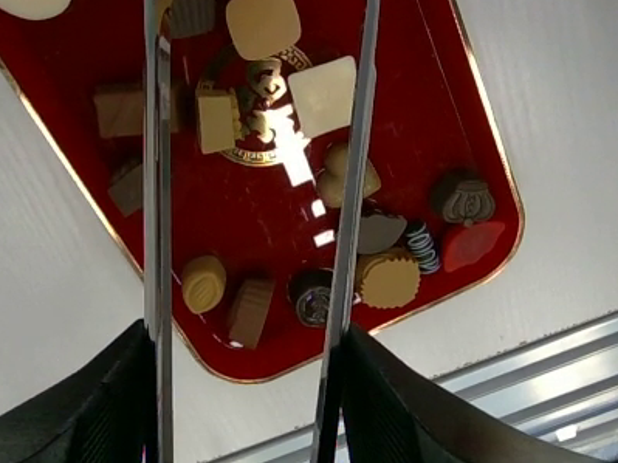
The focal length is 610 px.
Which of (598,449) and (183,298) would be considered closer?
(183,298)

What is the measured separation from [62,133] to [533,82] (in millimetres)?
205

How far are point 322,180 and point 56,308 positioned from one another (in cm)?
14.4

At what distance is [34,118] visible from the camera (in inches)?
9.20

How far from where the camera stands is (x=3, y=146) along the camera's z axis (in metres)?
0.256

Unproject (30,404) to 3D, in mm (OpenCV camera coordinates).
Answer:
(-44, 27, 90)

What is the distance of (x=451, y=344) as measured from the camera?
33.1 cm

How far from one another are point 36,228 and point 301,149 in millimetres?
127

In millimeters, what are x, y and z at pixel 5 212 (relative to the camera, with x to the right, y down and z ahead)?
(-138, -9, 267)

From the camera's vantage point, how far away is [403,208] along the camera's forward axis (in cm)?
29.3

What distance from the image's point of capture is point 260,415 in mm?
331

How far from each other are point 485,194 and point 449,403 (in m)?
0.198

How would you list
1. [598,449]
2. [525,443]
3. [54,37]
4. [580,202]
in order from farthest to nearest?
[598,449] → [580,202] → [54,37] → [525,443]

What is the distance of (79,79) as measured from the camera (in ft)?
0.814

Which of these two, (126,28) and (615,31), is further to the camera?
(615,31)

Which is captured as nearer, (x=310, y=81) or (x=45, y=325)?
(x=310, y=81)

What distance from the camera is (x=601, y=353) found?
34.8 centimetres

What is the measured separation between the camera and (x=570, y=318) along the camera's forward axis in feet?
1.101

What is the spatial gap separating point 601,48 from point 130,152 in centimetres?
21.1

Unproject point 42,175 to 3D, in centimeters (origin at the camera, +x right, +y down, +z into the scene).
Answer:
(-11.9, -2.5, 26.3)

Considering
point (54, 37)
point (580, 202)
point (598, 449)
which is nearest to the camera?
point (54, 37)

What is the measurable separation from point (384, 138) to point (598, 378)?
0.197 m

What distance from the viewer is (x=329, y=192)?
276 millimetres
